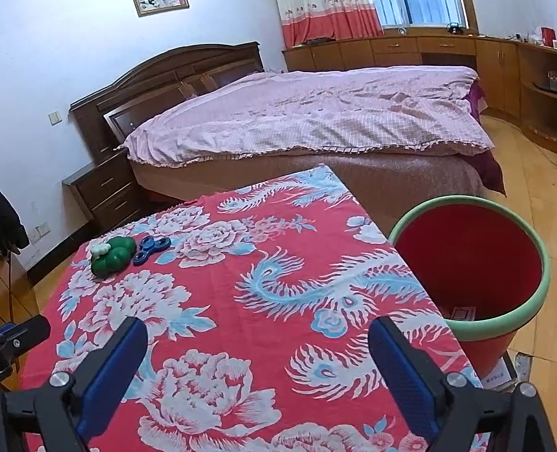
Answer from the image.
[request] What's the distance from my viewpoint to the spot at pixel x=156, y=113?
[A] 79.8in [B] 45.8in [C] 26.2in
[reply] A
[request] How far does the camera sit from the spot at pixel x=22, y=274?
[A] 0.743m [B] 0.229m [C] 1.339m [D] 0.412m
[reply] C
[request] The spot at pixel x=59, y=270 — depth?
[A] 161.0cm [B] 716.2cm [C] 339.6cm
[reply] A
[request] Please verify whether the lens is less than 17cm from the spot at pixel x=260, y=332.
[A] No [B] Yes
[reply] A
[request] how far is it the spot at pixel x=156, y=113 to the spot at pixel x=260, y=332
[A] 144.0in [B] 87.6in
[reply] B
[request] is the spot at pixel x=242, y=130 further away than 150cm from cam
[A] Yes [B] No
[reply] B
